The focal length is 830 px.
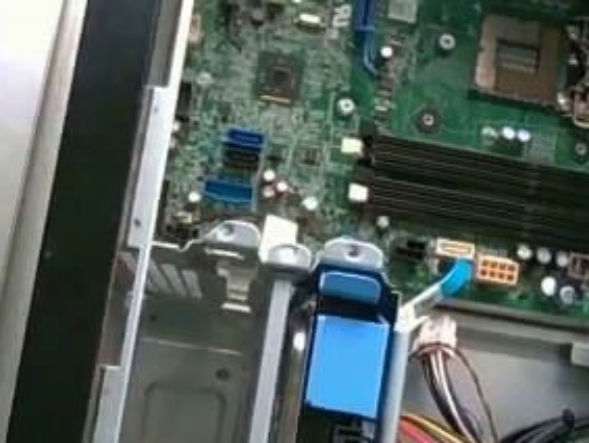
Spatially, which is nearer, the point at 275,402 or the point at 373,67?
the point at 275,402

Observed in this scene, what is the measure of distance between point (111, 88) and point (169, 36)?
23 millimetres

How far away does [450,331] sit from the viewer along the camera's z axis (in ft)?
1.252

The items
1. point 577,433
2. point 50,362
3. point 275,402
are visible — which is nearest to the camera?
point 50,362

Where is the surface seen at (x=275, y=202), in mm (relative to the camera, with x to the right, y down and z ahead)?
(-9, -8, 386)

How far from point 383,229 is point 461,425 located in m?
0.096

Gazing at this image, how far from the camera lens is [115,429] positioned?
21.5 centimetres

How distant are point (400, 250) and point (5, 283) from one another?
18.5cm

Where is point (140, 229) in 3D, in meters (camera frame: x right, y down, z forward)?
(-0.042, 0.003, 0.225)

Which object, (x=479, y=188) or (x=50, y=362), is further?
(x=479, y=188)

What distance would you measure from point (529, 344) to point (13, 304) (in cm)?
24.7

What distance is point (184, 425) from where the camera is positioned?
378mm

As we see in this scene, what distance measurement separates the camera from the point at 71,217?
218 millimetres

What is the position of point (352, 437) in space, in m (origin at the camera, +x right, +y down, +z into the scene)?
(0.017, 0.063, 0.233)

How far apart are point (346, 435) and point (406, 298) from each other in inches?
6.40

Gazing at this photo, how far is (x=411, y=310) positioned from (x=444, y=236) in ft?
0.228

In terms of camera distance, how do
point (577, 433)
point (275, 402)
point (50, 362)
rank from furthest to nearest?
point (577, 433) → point (275, 402) → point (50, 362)

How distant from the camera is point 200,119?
39.3 centimetres

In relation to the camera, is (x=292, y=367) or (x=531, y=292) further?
(x=531, y=292)

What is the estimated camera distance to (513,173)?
15.48 inches

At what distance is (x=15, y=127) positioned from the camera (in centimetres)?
40.3

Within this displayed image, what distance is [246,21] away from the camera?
40.3 centimetres

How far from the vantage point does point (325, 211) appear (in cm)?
38.8
